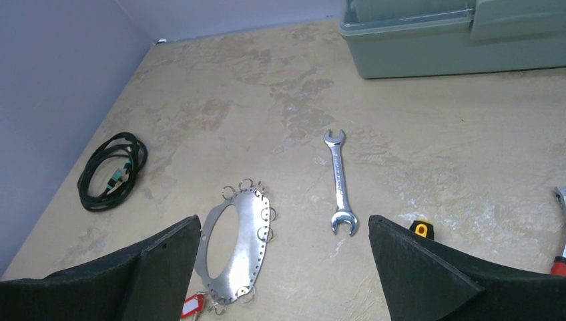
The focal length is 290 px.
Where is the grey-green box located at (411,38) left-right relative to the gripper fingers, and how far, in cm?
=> right: 17.0
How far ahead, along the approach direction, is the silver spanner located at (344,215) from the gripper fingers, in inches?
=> 5.3
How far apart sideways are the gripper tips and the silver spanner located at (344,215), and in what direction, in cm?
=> right: 7.8
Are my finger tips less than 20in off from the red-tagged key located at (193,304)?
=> yep
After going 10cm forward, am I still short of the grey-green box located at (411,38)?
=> yep
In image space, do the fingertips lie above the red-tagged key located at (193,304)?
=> yep
